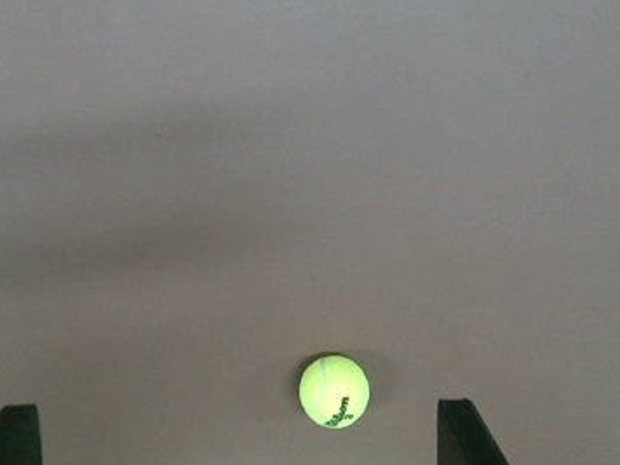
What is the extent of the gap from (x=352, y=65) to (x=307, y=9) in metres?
0.065

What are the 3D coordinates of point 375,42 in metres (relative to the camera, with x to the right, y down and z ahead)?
(0.060, -0.174, 0.605)

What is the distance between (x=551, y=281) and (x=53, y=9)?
1.789ft

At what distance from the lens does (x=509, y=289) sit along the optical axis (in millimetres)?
695

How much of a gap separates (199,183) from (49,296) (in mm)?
189

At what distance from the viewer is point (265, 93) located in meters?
0.613

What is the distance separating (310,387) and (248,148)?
0.237 meters

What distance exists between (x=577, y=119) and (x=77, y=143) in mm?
473

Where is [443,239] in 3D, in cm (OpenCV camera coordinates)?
(13.1, 0.6, 67.3)

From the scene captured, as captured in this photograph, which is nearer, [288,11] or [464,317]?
[288,11]

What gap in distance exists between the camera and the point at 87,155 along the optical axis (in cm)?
62.1

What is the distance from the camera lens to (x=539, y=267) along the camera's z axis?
689 mm

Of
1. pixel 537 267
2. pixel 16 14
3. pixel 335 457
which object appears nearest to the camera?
pixel 16 14

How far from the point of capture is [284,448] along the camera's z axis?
29.01 inches

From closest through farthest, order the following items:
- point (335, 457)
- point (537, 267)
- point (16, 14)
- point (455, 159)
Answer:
point (16, 14), point (455, 159), point (537, 267), point (335, 457)

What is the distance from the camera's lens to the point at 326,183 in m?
0.646

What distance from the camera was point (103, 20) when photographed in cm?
58.1

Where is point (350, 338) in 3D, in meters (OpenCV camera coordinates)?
(0.041, 0.106, 0.701)

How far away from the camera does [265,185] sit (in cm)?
64.2

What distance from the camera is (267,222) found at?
0.654m

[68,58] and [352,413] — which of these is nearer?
[68,58]

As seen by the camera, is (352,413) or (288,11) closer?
(288,11)

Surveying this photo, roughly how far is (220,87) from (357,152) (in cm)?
14.3
